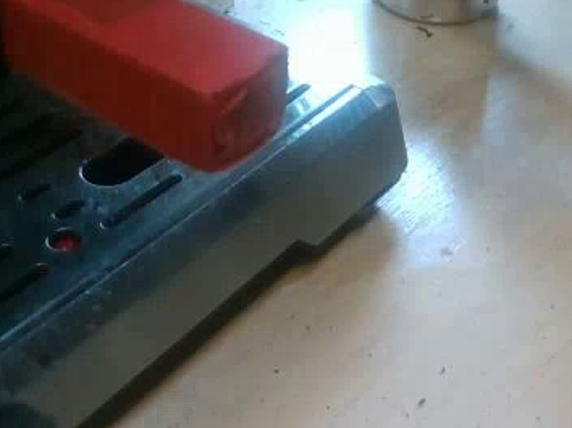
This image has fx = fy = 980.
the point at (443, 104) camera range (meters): 0.505
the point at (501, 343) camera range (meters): 0.372
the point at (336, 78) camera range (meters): 0.414
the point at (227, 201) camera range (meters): 0.349
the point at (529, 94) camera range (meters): 0.514
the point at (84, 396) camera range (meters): 0.310
